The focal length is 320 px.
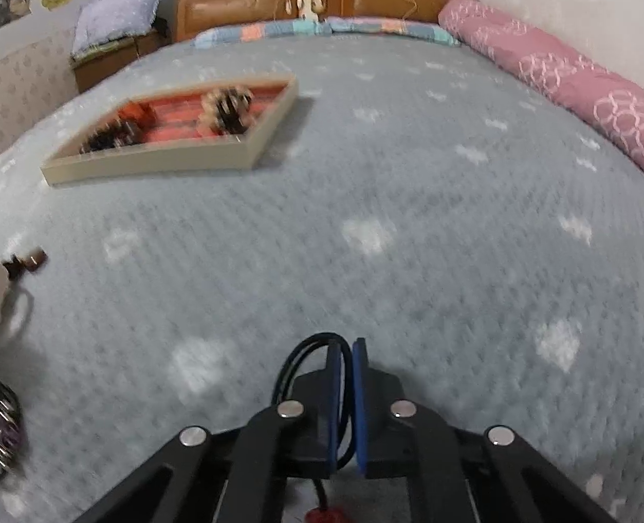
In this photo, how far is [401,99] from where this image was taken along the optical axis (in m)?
0.42

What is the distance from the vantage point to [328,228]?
21.9 cm

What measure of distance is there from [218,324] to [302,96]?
0.40 metres

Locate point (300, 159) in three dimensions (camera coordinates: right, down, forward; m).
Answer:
(-0.021, -0.097, 0.291)

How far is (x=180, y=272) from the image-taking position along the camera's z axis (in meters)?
0.20

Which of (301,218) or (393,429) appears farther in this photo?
(301,218)

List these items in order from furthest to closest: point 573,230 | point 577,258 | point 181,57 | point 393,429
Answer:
point 181,57, point 573,230, point 577,258, point 393,429

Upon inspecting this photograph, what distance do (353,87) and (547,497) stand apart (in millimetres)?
549

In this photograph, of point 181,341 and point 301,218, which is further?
point 301,218

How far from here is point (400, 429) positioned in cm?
7.1

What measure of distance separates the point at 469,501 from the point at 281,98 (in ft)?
1.30

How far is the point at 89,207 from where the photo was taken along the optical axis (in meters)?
0.26

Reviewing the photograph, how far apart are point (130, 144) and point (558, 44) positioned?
3.781ft

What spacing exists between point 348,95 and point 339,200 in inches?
11.25

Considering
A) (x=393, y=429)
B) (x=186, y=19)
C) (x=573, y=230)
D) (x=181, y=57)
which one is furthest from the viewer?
(x=186, y=19)

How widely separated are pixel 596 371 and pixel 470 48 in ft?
4.92

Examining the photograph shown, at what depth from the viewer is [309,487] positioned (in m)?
0.10

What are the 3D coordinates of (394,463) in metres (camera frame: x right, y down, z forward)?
(0.016, 0.048, 0.063)

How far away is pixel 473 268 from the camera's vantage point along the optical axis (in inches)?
7.17

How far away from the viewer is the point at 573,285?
163 mm

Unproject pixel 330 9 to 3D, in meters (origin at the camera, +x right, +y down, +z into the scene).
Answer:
(0.016, -1.426, 1.376)

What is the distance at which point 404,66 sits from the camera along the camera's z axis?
635 millimetres

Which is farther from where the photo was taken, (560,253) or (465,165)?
(465,165)
